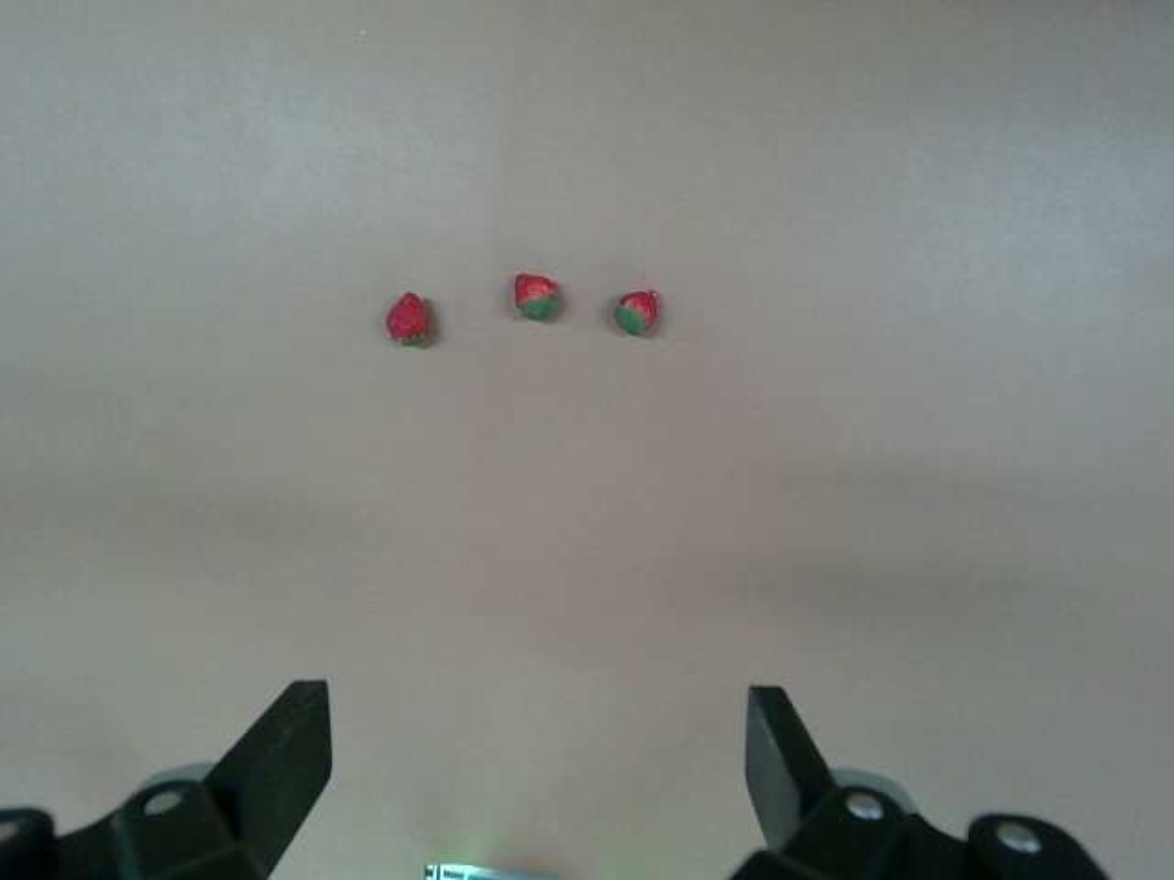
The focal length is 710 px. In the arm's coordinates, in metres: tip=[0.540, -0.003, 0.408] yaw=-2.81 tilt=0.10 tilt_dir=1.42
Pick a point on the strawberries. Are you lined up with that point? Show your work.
Strawberries: pixel (408, 321)
Where the gripper would land: (596, 412)
Offset right in the image ≈ -0.138 m
Offset up in the image ≈ 0.074 m
Image right, in the arm's axes = (cos(yaw), sin(yaw)) = (cos(-2.81), sin(-2.81)) = (-0.946, -0.326)
Image up, in the arm's axes = (-sin(yaw), cos(yaw)) = (0.326, -0.946)
Move = offset right * image right + offset up * image up = -0.138 * (-0.946, -0.326) + 0.074 * (0.326, -0.946) = (0.155, -0.025) m
New position = tip + move = (0.540, -0.003) + (0.155, -0.025) = (0.695, -0.028) m
Length of the move = sqrt(0.155^2 + (-0.025)^2) = 0.157 m
Lined up (within 0.02 m)? 0.157 >= 0.02, so no
